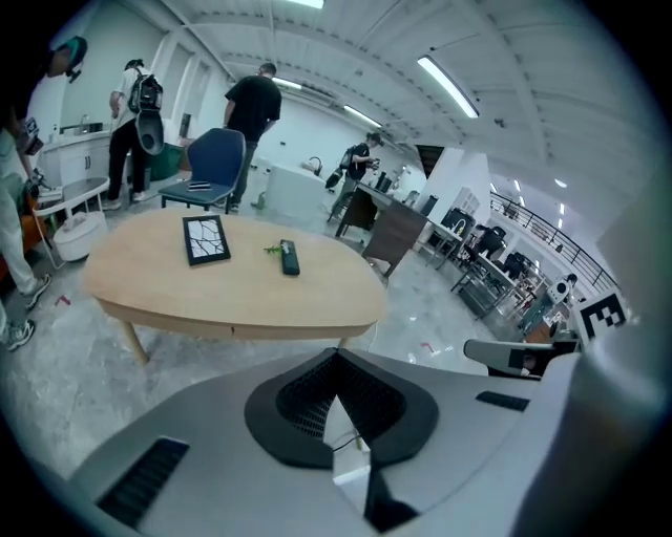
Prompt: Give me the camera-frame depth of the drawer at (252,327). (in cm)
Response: 29.2 centimeters.

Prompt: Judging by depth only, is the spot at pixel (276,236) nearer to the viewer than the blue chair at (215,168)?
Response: Yes.

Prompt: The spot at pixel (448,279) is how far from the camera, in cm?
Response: 266.2 centimeters.

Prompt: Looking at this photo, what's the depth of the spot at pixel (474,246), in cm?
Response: 255.2 centimeters.

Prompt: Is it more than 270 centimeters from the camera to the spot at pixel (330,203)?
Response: Yes.

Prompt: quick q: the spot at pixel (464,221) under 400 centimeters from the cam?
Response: Yes.

